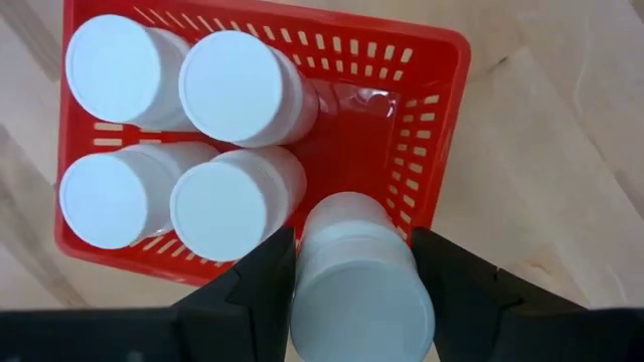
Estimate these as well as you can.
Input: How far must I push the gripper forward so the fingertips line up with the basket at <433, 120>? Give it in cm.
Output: Around 3.2 cm
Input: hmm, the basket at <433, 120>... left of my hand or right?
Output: Right
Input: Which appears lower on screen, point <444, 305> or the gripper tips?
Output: Point <444, 305>
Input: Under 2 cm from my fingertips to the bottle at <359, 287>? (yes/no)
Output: No
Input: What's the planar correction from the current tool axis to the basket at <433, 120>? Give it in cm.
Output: 3.2 cm to the right; 3.5 cm up
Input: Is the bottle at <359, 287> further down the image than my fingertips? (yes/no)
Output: Yes
